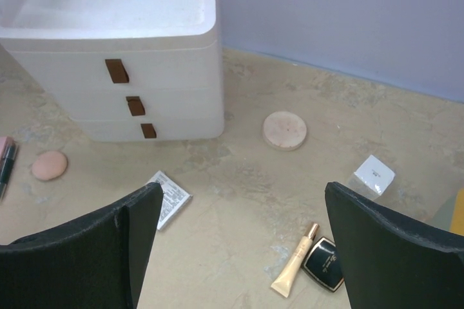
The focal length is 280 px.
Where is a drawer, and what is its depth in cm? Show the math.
Position in the image: (78, 72)
Opposite edges: (29, 73), (220, 64)
Size in pixels = √((220 - 29)² + (73 - 64)²) = 191 px
Actual size ≈ 25.9 cm
Distance = focal length · actual size / size in pixels = 280 · 25.9 / 191 = 38.0 cm
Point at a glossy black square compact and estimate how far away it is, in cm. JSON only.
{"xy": [321, 263], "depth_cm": 44.1}
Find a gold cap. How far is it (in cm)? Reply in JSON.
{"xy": [314, 228], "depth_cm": 47.5}
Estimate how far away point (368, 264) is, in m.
0.098
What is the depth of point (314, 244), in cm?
45.8
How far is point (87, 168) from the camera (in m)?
0.521
